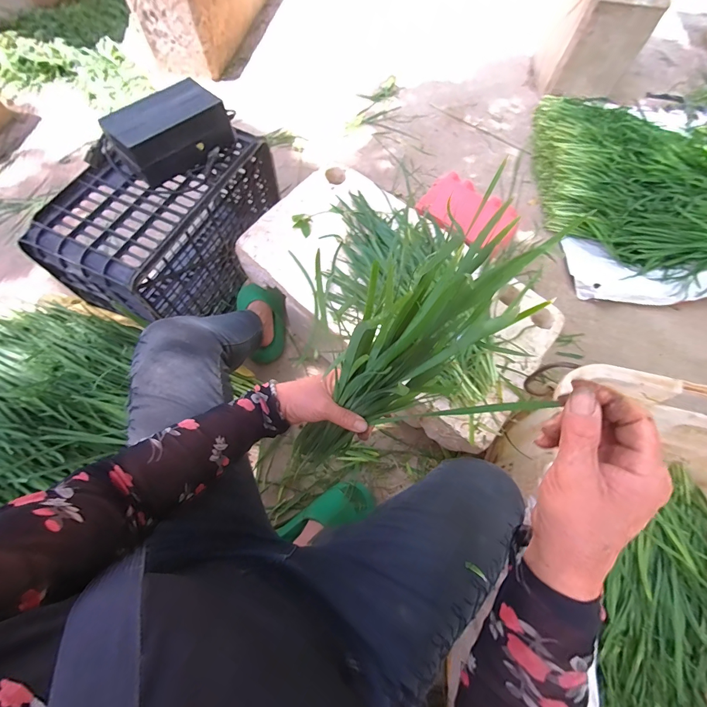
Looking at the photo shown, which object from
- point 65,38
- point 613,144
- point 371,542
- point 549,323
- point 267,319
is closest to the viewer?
point 371,542

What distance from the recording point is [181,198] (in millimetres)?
706

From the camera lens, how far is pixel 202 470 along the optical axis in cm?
36.2

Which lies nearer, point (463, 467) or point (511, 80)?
point (463, 467)

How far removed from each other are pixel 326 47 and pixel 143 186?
1.28 meters

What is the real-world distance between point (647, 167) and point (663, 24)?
1033 millimetres

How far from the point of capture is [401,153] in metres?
1.22

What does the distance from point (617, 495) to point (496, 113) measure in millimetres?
1526

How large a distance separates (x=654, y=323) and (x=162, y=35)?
6.231 ft

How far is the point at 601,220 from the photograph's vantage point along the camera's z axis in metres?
1.02

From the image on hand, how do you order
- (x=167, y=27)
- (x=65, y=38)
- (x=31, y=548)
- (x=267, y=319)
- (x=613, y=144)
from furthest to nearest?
(x=65, y=38) > (x=167, y=27) > (x=613, y=144) > (x=267, y=319) > (x=31, y=548)

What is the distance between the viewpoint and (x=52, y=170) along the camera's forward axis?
110.8 cm

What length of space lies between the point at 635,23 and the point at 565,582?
162.2 centimetres

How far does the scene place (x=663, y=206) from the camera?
3.318 feet

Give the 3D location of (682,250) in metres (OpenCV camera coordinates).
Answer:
(0.968, -0.302, 1.003)

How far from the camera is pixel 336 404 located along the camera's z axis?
0.40 metres

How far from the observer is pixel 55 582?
0.22 metres

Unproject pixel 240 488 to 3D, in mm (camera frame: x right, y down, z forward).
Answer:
(-157, 189, 476)

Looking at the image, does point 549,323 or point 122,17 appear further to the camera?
point 122,17

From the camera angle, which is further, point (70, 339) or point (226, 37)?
point (226, 37)

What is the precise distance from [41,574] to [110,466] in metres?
0.12

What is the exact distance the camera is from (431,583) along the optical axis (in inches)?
16.12

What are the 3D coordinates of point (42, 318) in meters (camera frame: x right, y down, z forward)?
(-0.678, -0.077, 0.743)
